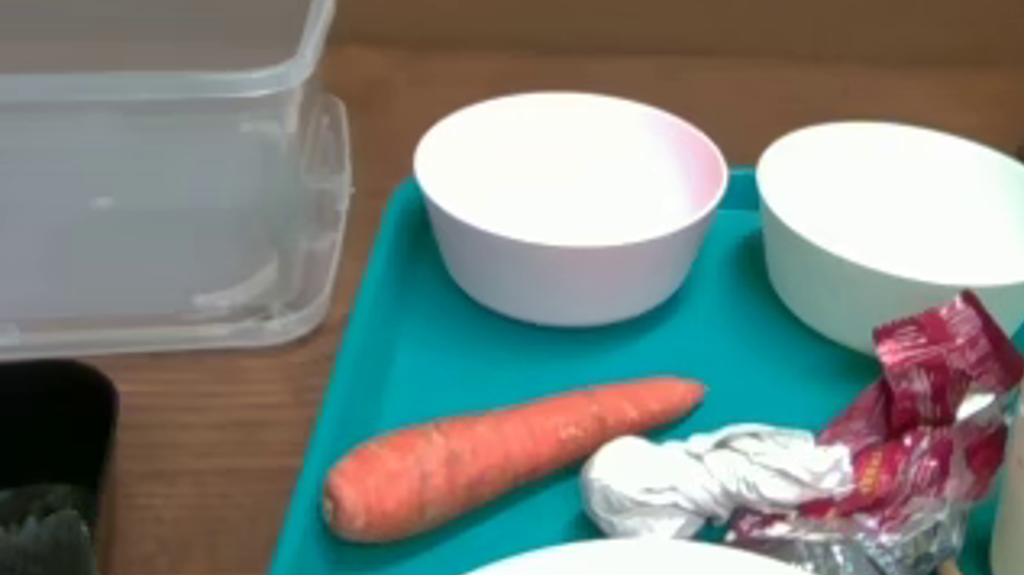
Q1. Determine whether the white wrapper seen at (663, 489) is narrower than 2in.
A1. yes

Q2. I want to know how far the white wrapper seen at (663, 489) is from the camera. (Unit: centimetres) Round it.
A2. Its depth is about 29cm.

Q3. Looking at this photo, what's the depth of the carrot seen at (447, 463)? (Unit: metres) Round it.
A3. It's about 0.29m away.

